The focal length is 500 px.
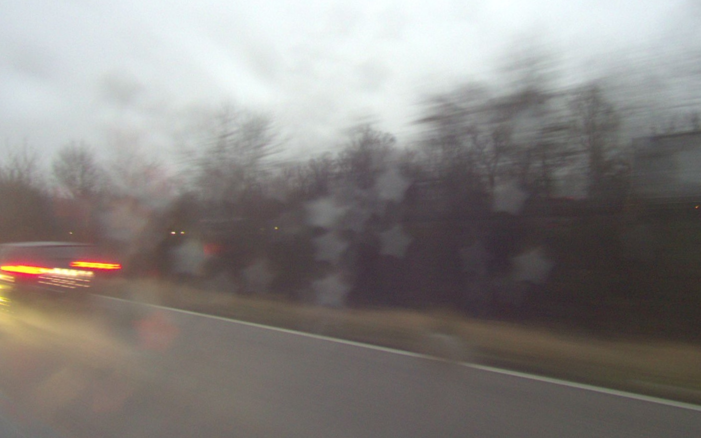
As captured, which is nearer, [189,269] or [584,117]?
[584,117]

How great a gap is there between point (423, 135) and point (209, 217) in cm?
876

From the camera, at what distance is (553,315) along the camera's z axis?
9.34 metres

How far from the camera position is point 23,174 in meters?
33.4

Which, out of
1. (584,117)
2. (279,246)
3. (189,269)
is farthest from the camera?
(189,269)

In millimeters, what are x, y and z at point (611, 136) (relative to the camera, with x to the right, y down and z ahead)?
(4984, -1536, 9456)

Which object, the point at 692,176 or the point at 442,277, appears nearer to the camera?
the point at 442,277

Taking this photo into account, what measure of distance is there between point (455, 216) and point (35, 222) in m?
30.8

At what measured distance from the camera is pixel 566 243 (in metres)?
9.50

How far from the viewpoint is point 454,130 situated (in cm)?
1141

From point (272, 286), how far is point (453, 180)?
19.9ft

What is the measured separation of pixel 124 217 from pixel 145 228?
17.0ft

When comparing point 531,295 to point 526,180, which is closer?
point 531,295

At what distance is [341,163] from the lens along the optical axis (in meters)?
13.9

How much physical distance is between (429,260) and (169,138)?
56.1 feet

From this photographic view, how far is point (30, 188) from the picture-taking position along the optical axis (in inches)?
1273

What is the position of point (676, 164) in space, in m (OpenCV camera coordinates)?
(5.38, -0.87, 8.16)

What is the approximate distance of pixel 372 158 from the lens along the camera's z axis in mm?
13023

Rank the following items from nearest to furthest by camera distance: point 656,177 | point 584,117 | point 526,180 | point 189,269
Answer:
point 656,177 → point 584,117 → point 526,180 → point 189,269

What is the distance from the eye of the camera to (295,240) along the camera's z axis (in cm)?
1410

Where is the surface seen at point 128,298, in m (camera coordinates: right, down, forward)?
(-3.65, 1.28, 8.27)

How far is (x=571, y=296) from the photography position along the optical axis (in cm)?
956

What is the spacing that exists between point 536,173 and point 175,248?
13239 millimetres
